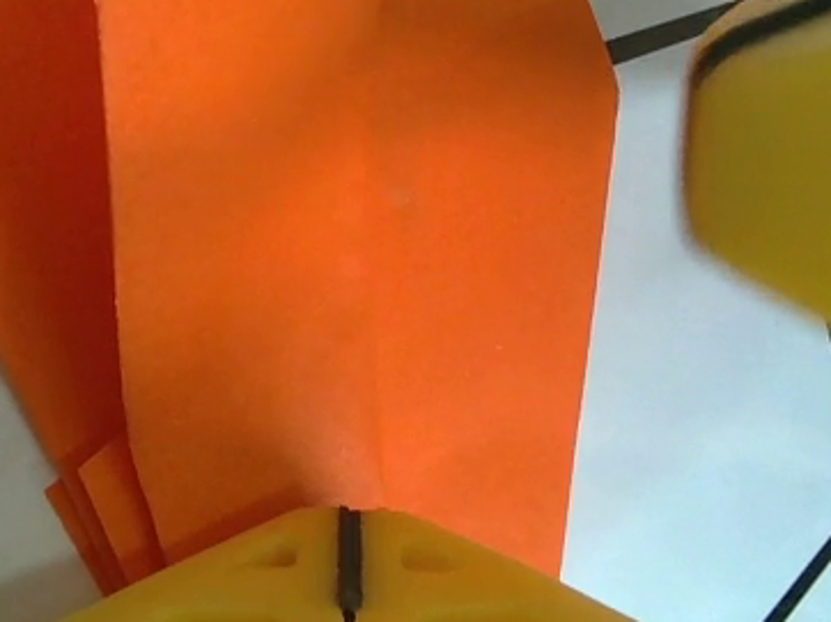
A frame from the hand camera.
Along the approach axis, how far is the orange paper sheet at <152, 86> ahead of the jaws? 9 millimetres
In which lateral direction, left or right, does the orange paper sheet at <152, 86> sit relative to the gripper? left
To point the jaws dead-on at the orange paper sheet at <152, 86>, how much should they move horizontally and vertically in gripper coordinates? left by 18 millimetres, then up by 48 millimetres
